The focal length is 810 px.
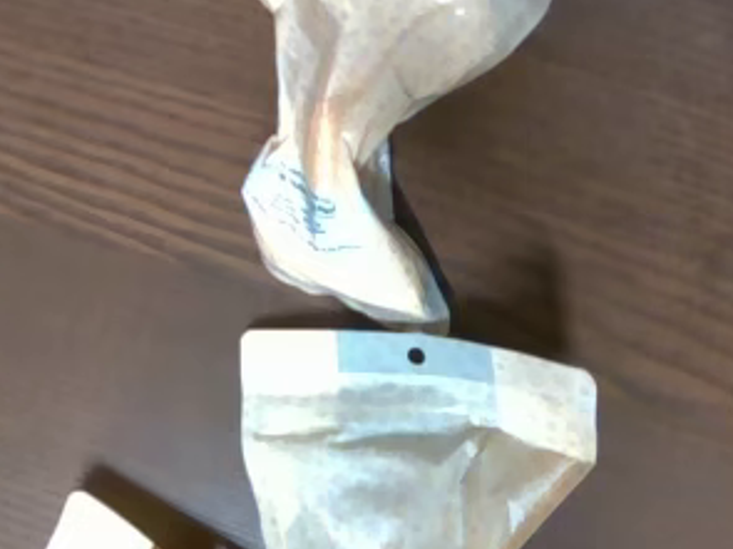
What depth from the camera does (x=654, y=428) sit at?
369 millimetres

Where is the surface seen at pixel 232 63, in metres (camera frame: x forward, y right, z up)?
(0.389, -0.064, 0.099)

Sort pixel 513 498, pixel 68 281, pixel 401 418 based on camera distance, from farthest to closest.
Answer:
pixel 68 281, pixel 401 418, pixel 513 498

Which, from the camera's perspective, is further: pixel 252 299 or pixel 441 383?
pixel 252 299

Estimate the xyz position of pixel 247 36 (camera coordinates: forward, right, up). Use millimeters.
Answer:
(391, -57, 112)

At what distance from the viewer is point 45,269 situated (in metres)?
0.373

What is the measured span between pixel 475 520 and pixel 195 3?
270 mm

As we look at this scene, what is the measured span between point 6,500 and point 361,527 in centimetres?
16.7

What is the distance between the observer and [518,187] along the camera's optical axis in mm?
384

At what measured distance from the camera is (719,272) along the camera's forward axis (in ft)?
1.247

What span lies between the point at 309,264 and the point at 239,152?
85 mm

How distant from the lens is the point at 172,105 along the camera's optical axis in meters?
0.386

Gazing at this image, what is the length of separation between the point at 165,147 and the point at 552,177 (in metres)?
0.182

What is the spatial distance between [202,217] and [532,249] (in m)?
0.154

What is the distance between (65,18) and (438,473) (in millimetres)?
275

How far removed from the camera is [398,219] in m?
0.380

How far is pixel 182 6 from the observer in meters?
0.393

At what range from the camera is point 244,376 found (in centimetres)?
36.0

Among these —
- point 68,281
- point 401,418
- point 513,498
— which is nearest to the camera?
point 513,498

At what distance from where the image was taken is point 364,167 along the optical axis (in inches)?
13.18

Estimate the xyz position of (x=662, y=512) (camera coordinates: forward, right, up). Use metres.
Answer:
(0.364, 0.134, -0.109)

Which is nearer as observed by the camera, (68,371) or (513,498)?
(513,498)

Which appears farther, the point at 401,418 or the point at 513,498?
the point at 401,418
